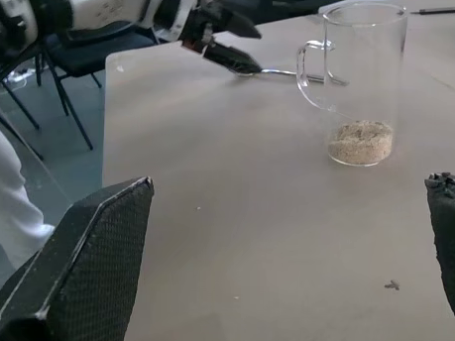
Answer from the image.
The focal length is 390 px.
how long is the little oatmeal
Answer in cm. No need to be exact. Reply in plain English.
Answer:
Maybe 5 centimeters.
Could you tell me whether the little oatmeal would fit into a gap 5 centimeters wide?
Answer:
yes
Depth to the little oatmeal, please. Answer in cm. No need to be exact. Reply in plain English.
Answer:
The depth is 33 centimeters.
